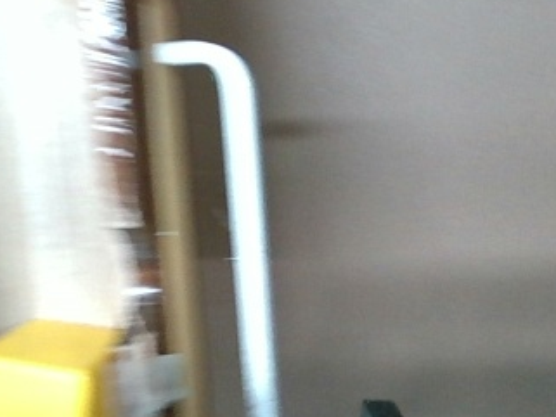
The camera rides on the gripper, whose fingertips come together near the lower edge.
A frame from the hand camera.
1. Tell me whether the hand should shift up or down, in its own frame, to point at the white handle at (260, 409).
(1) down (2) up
1
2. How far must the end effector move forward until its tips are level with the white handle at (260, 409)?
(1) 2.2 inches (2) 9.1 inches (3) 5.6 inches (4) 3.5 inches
4
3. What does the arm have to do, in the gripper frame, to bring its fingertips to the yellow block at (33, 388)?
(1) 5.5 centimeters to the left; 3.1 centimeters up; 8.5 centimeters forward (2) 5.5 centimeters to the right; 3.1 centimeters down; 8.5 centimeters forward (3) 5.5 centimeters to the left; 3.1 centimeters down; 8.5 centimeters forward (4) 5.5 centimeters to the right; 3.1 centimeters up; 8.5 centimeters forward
3
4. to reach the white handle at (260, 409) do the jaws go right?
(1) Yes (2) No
1
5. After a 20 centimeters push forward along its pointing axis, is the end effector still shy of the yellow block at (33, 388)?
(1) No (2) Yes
1
